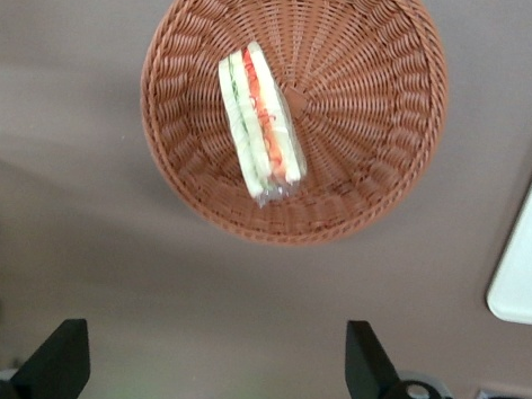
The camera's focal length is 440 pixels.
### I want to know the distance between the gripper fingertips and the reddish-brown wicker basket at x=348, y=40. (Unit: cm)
Approx. 35cm.

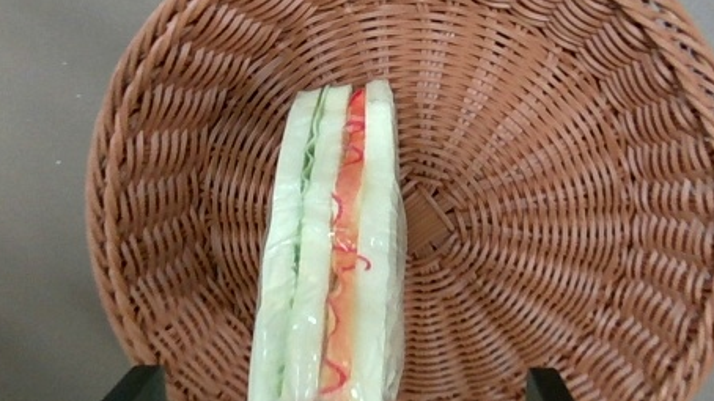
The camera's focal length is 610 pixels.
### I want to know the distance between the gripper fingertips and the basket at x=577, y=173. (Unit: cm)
Approx. 18cm.

